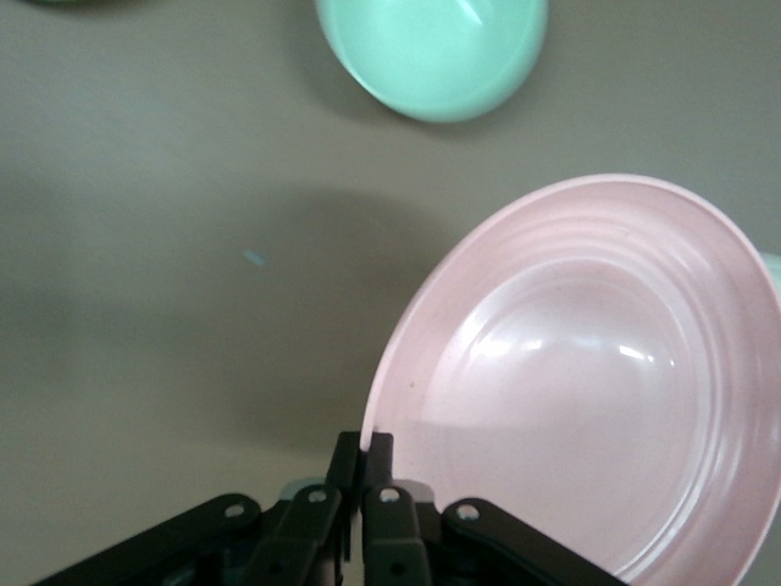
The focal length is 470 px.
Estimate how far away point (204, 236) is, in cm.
34.8
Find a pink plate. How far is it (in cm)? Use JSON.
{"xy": [579, 375], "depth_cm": 19.8}
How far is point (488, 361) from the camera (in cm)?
19.0
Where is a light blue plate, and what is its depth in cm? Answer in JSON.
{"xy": [437, 60], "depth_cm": 32.6}
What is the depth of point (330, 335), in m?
0.371
